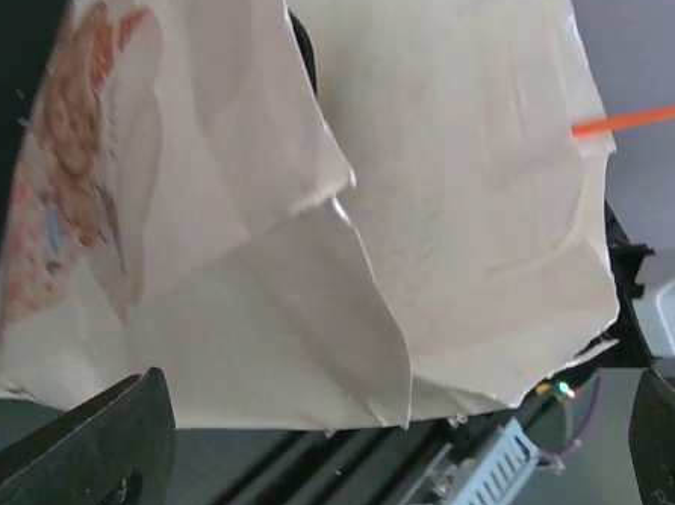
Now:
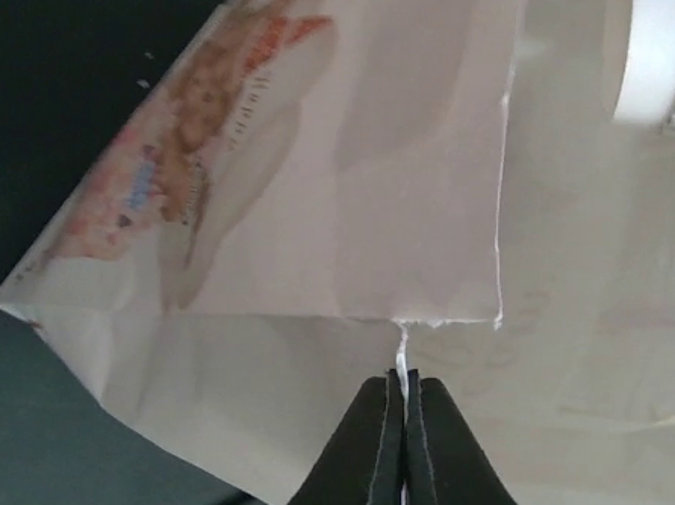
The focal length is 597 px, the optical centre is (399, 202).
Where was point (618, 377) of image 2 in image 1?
[515, 222]
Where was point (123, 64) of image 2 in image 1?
[3, 111]
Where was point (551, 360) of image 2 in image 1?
[459, 230]
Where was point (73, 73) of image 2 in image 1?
out of view
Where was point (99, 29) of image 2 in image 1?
out of view
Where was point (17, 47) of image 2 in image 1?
out of view
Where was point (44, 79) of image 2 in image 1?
out of view
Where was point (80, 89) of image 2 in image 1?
out of view
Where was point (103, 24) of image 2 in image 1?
out of view
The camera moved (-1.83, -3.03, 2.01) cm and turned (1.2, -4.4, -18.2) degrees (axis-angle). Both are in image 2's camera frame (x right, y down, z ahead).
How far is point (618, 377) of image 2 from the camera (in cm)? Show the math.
Same point in image 1: (515, 222)
Lens distortion: small
Without the rotation = (515, 222) rotated by (-1.2, 4.4, 18.2) degrees = (548, 278)
Parallax in y = 278 − 377 = -99 px
Pixels from centre = 278 − 202 = 76 px
Depth = (focal length × move down − pixels from centre × move ahead) / parallax = (597 × (-3.03) − 76 × 2.01) / (-99) = (-1808.91 − 152.76) / (-99) = -1961.67 / (-99) = 19.8 cm
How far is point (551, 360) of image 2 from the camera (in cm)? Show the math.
Same point in image 1: (459, 230)
Lens distortion: small
Without the rotation = (459, 230) rotated by (-1.2, 4.4, 18.2) degrees = (491, 268)
Parallax in y = 268 − 360 = -92 px
Pixels from centre = 268 − 202 = 66 px
Depth = (focal length × move down − pixels from centre × move ahead) / parallax = (597 × (-3.03) − 66 × 2.01) / (-92) = (-1808.91 − 132.66) / (-92) = -1941.57 / (-92) = 21.1 cm
